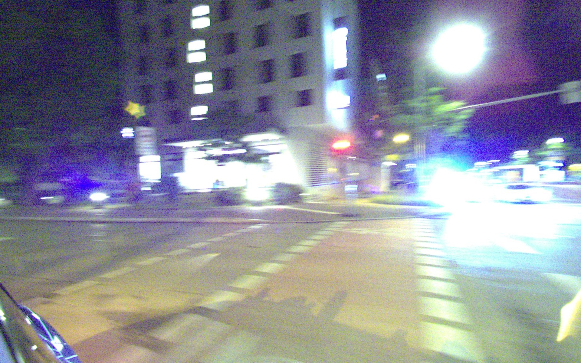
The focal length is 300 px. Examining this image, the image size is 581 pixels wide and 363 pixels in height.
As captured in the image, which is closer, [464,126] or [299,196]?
[299,196]

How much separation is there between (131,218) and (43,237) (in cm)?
334

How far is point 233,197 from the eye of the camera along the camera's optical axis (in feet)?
46.9

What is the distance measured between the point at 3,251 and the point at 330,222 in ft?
28.8

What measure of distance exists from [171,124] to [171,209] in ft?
55.6

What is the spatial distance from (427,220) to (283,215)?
5.20 meters

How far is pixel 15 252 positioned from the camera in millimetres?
6658

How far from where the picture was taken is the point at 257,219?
10946 mm

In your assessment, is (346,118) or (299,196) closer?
(299,196)

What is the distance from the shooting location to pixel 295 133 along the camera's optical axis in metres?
23.3

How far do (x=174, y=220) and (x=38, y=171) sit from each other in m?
10.5

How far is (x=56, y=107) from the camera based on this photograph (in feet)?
45.8

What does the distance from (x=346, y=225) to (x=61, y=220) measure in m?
11.4

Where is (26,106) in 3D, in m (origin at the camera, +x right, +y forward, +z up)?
(-12.12, 14.08, 3.36)

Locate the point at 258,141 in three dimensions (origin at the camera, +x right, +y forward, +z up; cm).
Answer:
(-228, 2465, 309)

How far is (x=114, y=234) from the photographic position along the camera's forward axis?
28.8 feet

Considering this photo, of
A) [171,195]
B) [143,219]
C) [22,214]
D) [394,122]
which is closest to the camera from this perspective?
[143,219]

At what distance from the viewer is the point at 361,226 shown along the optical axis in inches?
367

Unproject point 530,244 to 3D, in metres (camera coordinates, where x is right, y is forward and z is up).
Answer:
(5.06, 6.24, -1.28)

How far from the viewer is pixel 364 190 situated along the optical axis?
1970 inches

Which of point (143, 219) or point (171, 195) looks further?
point (171, 195)

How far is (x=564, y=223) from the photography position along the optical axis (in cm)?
958

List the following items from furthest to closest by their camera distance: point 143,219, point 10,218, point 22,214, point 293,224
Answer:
point 22,214 → point 10,218 → point 143,219 → point 293,224
